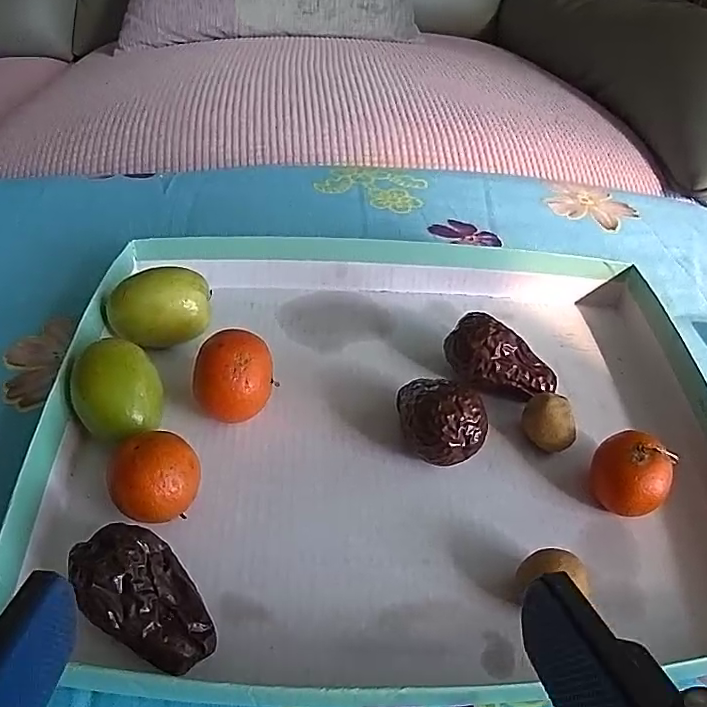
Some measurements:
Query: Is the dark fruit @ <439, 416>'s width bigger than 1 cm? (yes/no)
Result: Yes
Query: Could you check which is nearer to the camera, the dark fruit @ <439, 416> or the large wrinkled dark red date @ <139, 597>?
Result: large wrinkled dark red date
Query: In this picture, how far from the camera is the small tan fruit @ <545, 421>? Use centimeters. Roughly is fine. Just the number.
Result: 24
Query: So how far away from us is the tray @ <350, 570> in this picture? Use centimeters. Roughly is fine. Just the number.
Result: 22
